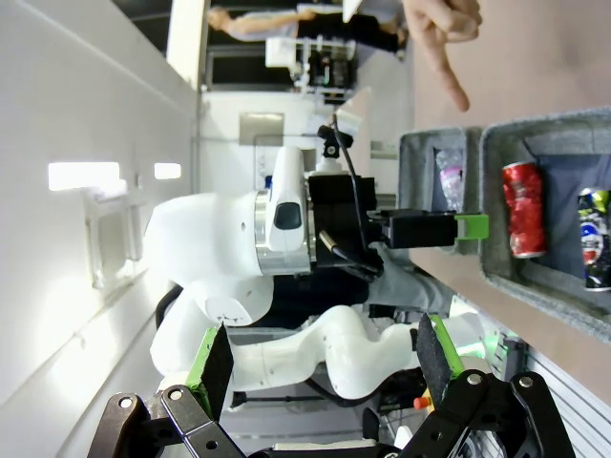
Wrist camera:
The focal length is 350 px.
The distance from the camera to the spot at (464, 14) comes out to 0.27 metres.
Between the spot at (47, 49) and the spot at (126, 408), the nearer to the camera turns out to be the spot at (126, 408).
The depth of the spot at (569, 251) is 0.36 metres.
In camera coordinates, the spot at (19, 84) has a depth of 1.36 metres.
